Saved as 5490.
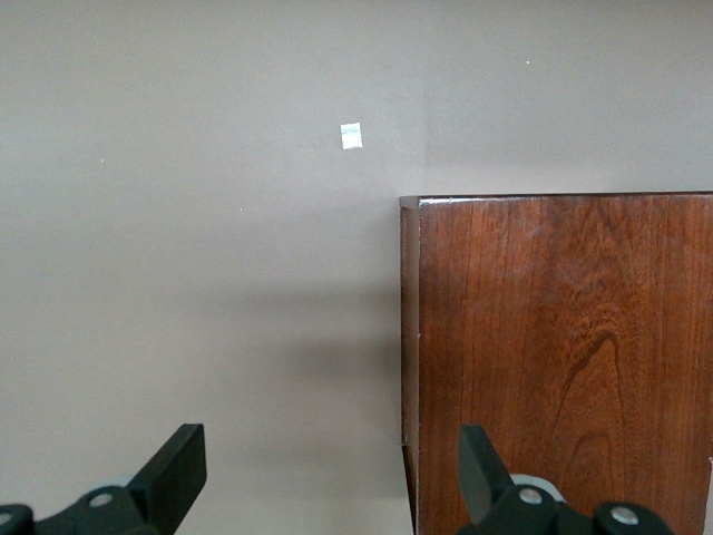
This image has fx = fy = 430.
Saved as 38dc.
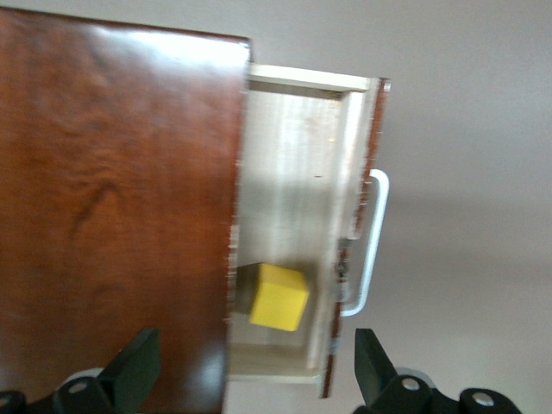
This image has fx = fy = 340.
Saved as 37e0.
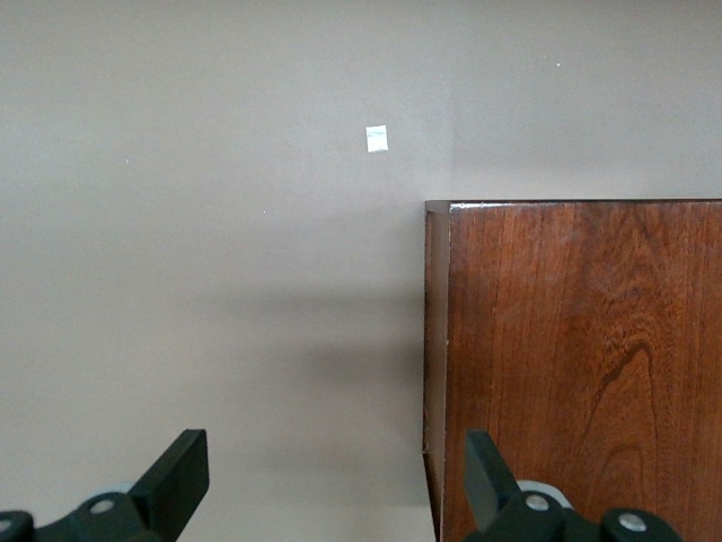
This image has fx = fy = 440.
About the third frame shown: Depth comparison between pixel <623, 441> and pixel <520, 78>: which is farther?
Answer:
Pixel <520, 78>
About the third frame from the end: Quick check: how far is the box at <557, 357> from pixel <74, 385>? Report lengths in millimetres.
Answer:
606 millimeters
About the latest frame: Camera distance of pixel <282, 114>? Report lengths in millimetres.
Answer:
527 millimeters
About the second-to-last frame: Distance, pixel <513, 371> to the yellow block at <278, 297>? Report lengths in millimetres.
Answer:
538 millimeters
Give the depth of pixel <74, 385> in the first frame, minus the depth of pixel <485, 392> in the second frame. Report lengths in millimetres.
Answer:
489 millimeters
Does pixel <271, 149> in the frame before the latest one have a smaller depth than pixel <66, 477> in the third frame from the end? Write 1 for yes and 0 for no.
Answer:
1
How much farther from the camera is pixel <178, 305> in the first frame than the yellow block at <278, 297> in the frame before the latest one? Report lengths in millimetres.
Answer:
230 millimeters
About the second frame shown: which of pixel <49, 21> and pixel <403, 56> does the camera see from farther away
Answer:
Pixel <403, 56>
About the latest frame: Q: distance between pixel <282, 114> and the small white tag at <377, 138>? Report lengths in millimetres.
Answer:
118 millimeters
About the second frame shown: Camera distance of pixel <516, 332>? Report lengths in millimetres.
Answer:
574 millimeters
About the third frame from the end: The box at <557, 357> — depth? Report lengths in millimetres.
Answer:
356 millimeters
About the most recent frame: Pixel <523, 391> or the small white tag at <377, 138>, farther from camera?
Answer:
The small white tag at <377, 138>
